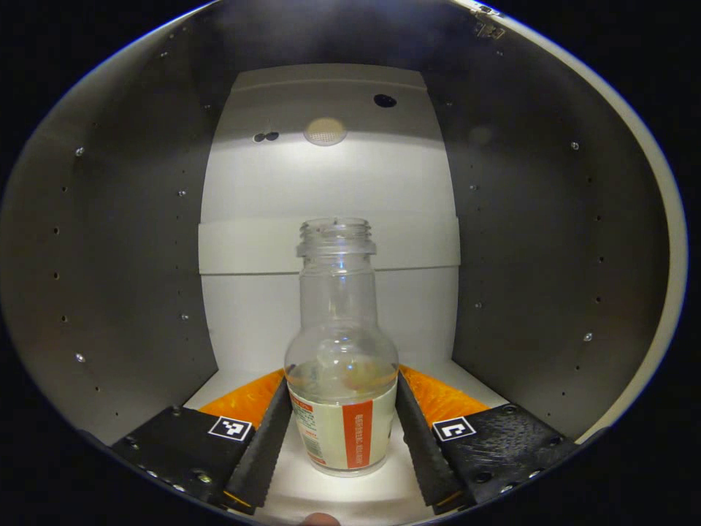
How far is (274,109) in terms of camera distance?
264 mm

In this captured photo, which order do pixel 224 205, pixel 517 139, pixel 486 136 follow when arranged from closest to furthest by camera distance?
pixel 517 139, pixel 486 136, pixel 224 205

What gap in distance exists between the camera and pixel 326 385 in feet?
0.286

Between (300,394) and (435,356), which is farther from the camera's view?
(435,356)

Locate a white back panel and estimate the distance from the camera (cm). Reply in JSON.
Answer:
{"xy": [330, 183], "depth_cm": 26.5}

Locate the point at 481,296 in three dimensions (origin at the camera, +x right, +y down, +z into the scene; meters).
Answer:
(0.151, 0.044, 0.237)

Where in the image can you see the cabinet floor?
(352,497)

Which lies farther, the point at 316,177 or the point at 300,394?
the point at 316,177

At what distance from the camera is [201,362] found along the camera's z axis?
226 mm

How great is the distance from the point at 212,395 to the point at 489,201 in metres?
0.398

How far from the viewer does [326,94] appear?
271 millimetres

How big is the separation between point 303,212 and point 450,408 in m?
0.251

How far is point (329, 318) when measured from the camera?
0.100 metres

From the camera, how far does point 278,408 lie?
9.1 centimetres

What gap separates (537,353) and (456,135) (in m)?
0.299

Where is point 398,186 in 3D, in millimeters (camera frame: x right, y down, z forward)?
(59, -107, 270)

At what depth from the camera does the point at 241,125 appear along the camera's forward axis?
25.9 centimetres

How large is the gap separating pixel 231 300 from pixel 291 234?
12.0 centimetres

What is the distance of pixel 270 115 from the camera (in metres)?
0.263
